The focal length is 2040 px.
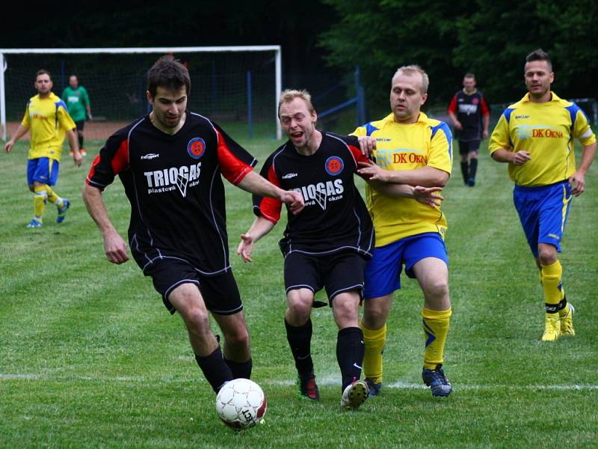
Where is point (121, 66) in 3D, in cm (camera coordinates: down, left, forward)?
(-568, 638, 7331)

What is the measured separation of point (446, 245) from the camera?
2627 centimetres

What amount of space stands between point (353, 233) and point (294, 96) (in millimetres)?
928

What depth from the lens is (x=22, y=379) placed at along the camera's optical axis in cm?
1379

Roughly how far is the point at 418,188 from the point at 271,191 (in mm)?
1082

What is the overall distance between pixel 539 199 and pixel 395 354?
6.43 ft

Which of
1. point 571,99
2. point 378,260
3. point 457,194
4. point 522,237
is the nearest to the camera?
point 378,260

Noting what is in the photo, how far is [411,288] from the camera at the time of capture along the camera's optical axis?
2119cm

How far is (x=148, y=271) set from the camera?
11.3 meters

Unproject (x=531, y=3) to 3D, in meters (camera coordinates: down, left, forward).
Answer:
(-7.31, -7.71, 67.50)

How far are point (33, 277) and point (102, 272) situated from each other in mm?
1018

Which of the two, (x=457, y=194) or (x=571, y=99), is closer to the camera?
(x=457, y=194)

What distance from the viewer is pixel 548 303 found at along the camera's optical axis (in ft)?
55.4

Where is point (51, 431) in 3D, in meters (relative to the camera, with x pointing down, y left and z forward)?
(1.08, 1.29, 10.62)

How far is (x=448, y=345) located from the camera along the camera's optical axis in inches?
650

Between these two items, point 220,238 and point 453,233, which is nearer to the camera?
point 220,238

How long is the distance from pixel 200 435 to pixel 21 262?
13.2 meters

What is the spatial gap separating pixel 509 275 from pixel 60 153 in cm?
1010

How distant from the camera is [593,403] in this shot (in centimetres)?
1204

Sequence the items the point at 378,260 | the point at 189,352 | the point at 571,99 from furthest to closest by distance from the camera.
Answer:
the point at 571,99, the point at 189,352, the point at 378,260

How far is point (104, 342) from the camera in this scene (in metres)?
16.5

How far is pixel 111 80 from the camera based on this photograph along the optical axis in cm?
7344

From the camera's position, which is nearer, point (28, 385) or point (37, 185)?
point (28, 385)
